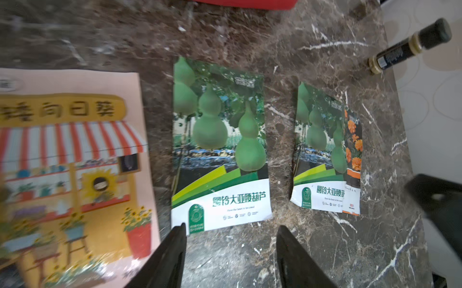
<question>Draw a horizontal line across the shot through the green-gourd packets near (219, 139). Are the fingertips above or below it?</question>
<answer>below</answer>
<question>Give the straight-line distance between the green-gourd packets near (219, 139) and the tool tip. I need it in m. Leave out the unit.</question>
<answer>0.106</answer>
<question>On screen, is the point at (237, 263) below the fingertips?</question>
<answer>yes</answer>
